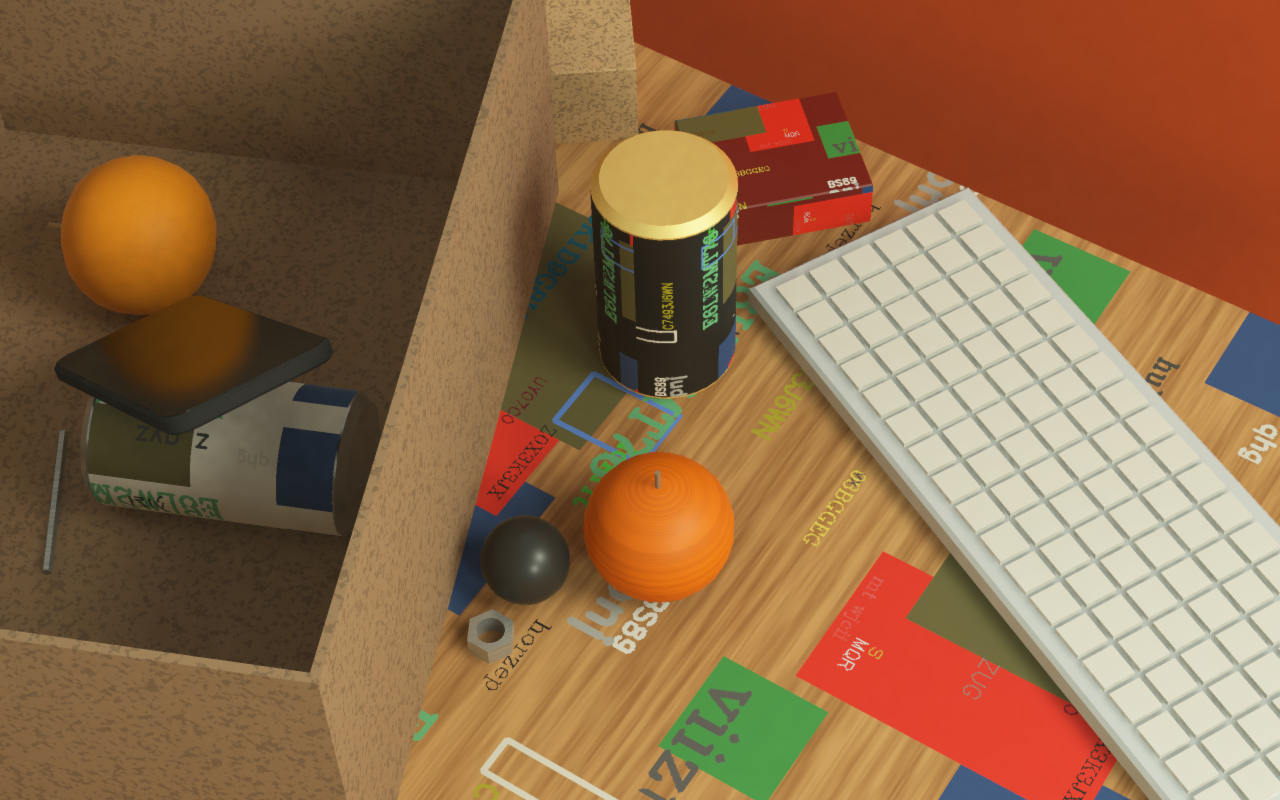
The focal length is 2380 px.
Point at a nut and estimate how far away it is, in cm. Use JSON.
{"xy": [489, 624], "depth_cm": 105.3}
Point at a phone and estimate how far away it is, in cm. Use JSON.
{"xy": [192, 363], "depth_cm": 100.4}
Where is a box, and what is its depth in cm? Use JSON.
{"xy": [592, 70], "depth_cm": 120.0}
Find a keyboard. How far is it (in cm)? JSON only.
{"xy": [1056, 488], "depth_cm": 107.7}
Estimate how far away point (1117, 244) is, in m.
1.591
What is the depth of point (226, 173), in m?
1.228
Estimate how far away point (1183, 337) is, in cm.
115.1
